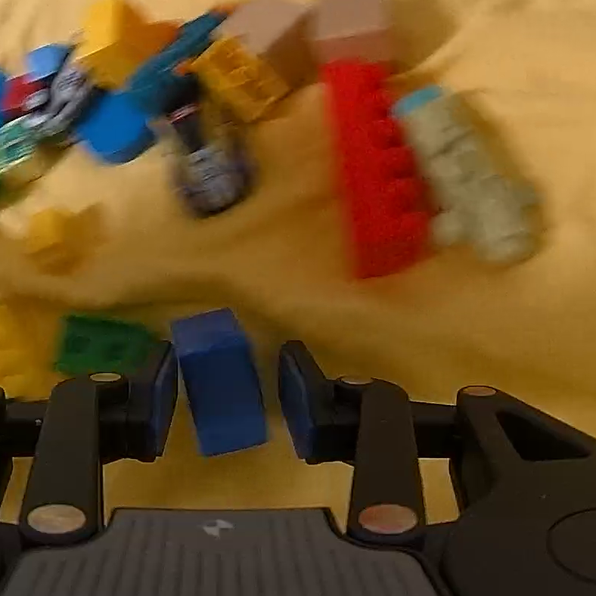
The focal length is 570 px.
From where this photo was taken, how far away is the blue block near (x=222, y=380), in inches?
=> Approx. 5 inches.
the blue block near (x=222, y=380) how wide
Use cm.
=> Approx. 2 centimeters.
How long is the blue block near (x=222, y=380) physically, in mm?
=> Approx. 37 millimeters.
